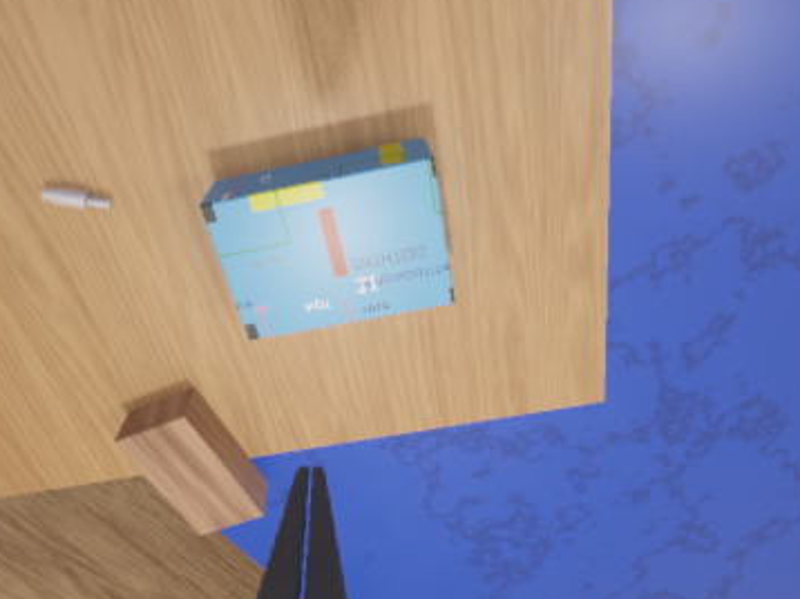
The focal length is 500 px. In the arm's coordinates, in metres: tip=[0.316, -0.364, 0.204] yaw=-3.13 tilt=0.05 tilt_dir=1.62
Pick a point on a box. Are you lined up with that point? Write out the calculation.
Box: pixel (331, 240)
Spot straight below the gripper: (323, 271)
Error right in the picture ≈ 0.004 m
Error up in the picture ≈ 0.016 m
Picture right, in the arm's axes = (cos(yaw), sin(yaw)) = (cos(-3.13), sin(-3.13)) = (-1.000, -0.012)
Picture up, in the arm's axes = (-sin(yaw), cos(yaw)) = (0.012, -1.000)
Move = error right * picture right + error up * picture up = 0.004 * (-1.000, -0.012) + 0.016 * (0.012, -1.000) = (-0.004, -0.016) m
Goal = tip + move = (0.316, -0.364) + (-0.004, -0.016) = (0.312, -0.380) m
Distance to move = sqrt((-0.004)^2 + (-0.016)^2) = 0.016 m
Lined up (within 0.02 m)? 0.016 < 0.02, so yes
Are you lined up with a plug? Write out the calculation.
Plug: pixel (74, 197)
Spot straight below the gripper: (323, 271)
Error right in the picture ≈ -0.120 m
Error up in the picture ≈ 0.029 m
Picture right, in the arm's axes = (cos(yaw), sin(yaw)) = (cos(-3.13), sin(-3.13)) = (-1.000, -0.012)
Picture up, in the arm's axes = (-sin(yaw), cos(yaw)) = (0.012, -1.000)
Move = error right * picture right + error up * picture up = -0.120 * (-1.000, -0.012) + 0.029 * (0.012, -1.000) = (0.120, -0.028) m
Goal = tip + move = (0.316, -0.364) + (0.120, -0.028) = (0.436, -0.392) m
Distance to move = sqrt(0.120^2 + (-0.028)^2) = 0.123 m
Lined up (within 0.02 m)? 0.123 >= 0.02, so no
